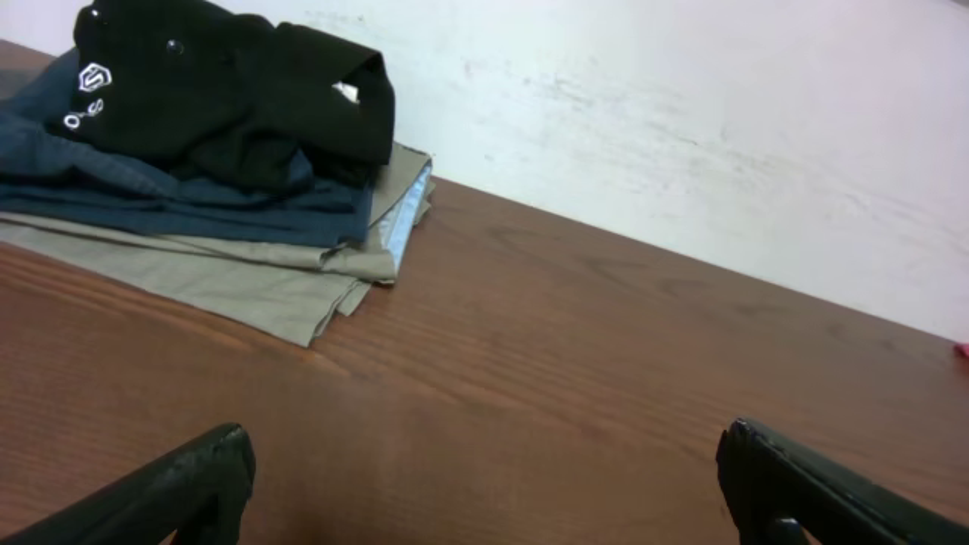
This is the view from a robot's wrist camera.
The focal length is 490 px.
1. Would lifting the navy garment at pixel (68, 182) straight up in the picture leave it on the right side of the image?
No
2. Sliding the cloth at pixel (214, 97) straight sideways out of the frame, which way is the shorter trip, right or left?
Left
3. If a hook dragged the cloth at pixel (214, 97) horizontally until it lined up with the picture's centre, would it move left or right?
Right
